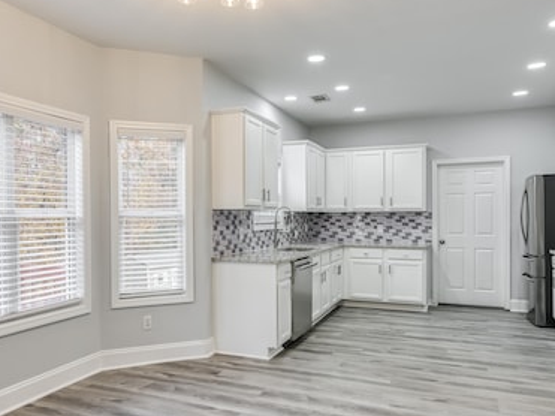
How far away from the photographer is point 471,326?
18.3 ft

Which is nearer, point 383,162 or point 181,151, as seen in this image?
point 181,151

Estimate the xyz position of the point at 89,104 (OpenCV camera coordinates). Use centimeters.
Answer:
(-154, -84, 368)

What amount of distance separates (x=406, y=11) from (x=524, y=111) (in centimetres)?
399

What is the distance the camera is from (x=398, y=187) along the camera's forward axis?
6.68 meters

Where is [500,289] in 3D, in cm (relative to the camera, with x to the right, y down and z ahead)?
(301, 112, 662)

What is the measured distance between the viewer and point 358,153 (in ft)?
22.5

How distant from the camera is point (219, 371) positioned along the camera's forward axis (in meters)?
3.80

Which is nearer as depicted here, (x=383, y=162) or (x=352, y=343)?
(x=352, y=343)

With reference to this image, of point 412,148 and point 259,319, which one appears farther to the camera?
point 412,148

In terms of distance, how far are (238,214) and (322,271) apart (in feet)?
4.45

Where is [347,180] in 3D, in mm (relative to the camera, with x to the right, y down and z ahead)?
(990, -392, 6887)

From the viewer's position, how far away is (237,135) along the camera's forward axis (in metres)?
4.29

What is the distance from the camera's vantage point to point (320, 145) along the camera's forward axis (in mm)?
7335

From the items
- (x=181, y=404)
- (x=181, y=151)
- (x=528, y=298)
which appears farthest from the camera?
(x=528, y=298)

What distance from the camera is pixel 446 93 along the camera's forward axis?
563 centimetres

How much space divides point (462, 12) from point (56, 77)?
2.96 metres

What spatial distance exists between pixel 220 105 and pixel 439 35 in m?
1.98

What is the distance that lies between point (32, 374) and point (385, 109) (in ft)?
17.0

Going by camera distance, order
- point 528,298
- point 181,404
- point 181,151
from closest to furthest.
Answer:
1. point 181,404
2. point 181,151
3. point 528,298

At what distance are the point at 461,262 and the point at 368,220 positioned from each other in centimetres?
140

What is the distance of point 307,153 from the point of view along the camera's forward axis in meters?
6.20

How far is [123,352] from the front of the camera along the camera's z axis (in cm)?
385
